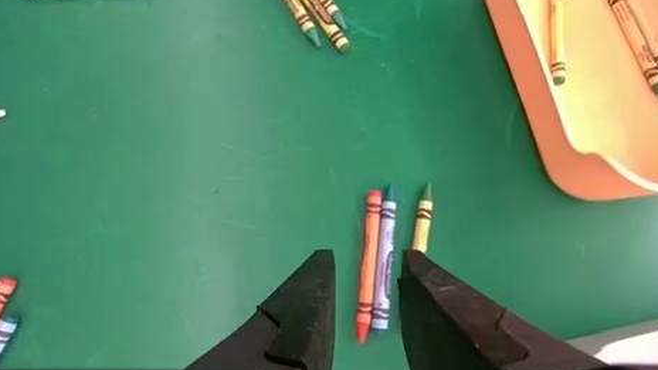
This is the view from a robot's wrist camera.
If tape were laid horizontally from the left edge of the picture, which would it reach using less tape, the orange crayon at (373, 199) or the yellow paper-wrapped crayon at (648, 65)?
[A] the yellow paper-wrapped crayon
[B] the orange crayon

[B] the orange crayon

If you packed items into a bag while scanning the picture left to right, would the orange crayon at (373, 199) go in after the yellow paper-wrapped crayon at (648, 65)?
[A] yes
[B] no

[B] no

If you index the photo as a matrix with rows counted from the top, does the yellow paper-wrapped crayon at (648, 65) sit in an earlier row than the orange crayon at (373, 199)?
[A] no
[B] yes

[B] yes

